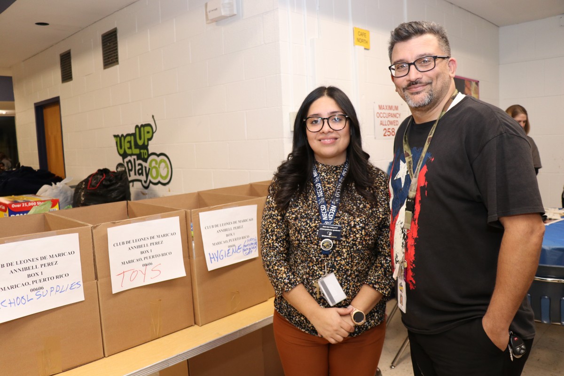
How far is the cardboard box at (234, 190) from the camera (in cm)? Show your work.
Opposite edges: (203, 191), (268, 186)
Physical size ≈ 36.6 cm
Apparent size = √((268 - 203)² + (191 - 186)²) = 65 px
Focal length ≈ 410 px
Depth = focal length × physical size / apparent size = 410 × 36.6 / 65 = 230.9 cm
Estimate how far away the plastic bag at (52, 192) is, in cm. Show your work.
Opposite edges: (35, 194), (73, 194)
Physical size ≈ 35.3 cm
Apparent size = 73 - 35 = 38 px
Depth = focal length × physical size / apparent size = 410 × 35.3 / 38 = 380.9 cm
